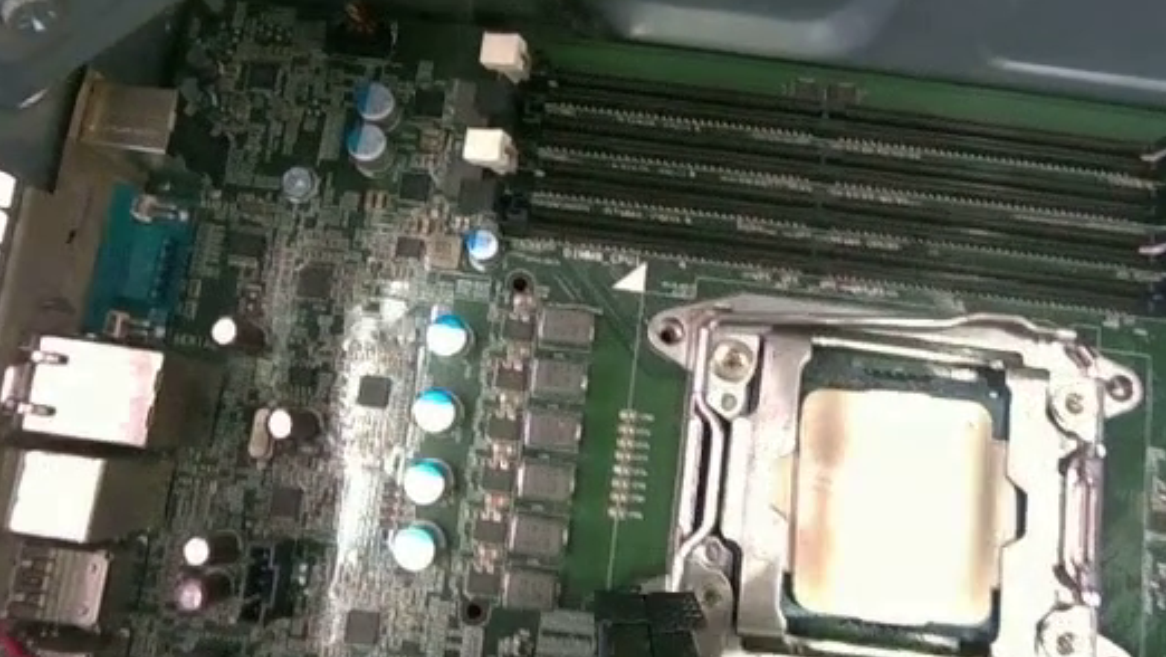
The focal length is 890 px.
[request] Assuming the axes x right, y down, z forward, what is the location of the cpu in millimetres relative to the camera?
[reply] (60, 40, 174)
